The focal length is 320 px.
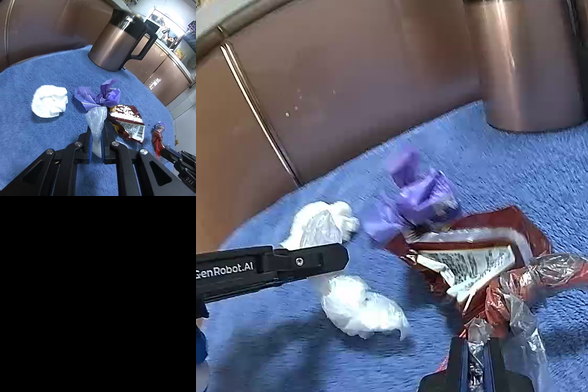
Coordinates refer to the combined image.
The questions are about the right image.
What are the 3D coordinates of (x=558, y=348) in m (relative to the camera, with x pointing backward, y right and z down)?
(-0.142, 0.088, 0.081)

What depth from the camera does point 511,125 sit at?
14.31 inches

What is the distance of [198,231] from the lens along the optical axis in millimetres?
512

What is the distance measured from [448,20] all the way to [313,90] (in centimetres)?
24.1

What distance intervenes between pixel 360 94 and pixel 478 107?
187 millimetres

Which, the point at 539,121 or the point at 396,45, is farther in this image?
the point at 396,45

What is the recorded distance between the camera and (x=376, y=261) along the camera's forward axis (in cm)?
26.9

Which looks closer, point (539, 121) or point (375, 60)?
point (539, 121)

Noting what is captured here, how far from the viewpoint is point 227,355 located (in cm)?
25.6

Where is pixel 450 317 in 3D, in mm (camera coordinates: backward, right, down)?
(-193, 36, 76)

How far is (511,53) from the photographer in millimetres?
317

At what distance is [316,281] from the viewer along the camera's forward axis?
191 mm

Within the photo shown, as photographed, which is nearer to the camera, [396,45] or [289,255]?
[289,255]

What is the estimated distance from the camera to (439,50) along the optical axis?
0.505 m

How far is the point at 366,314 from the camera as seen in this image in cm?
17.7

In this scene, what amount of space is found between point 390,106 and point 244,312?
1.245ft

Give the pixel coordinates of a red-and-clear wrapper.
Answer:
(532, 289)

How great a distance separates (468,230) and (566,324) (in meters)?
0.084
